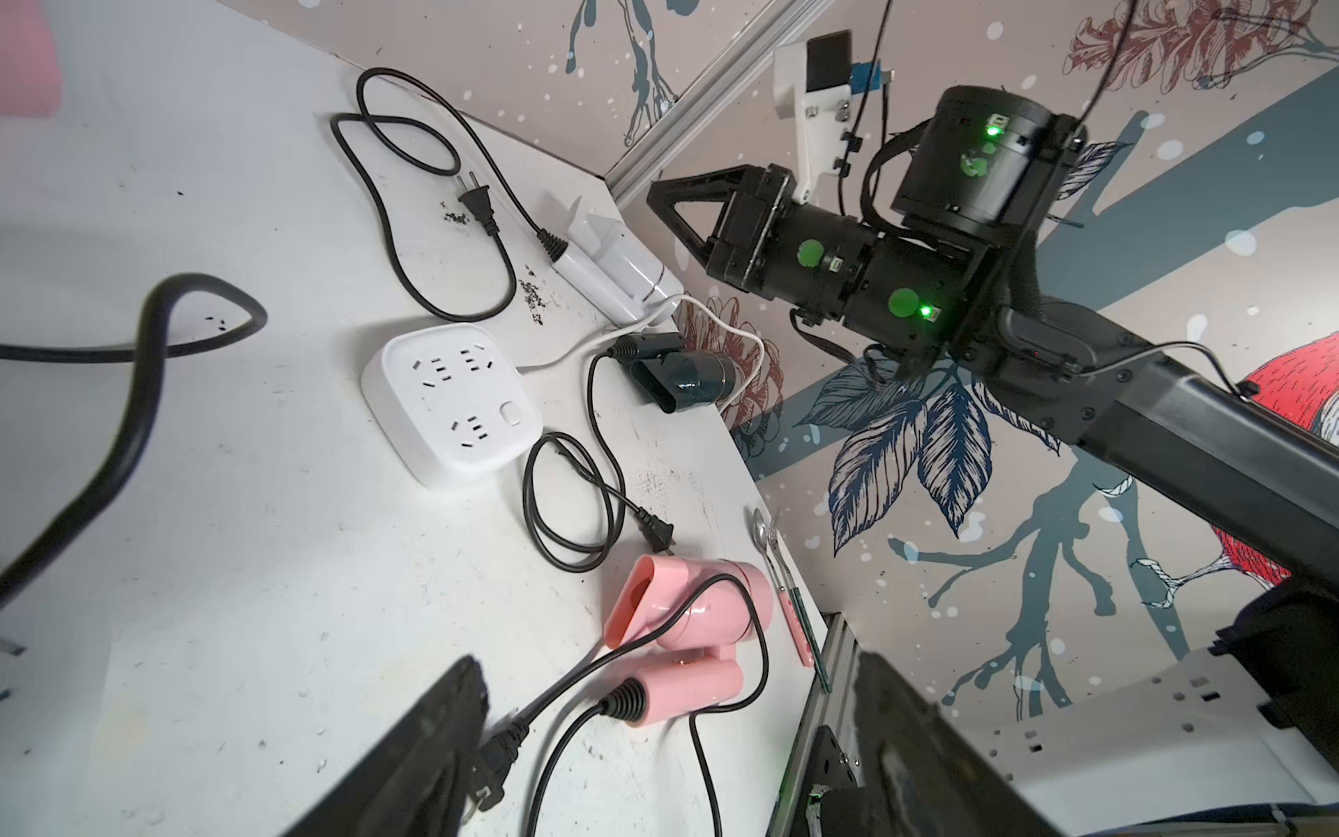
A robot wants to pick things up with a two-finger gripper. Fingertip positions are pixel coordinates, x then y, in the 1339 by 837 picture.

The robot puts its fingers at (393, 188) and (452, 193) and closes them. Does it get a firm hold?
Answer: No

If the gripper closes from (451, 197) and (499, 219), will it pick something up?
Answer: Yes

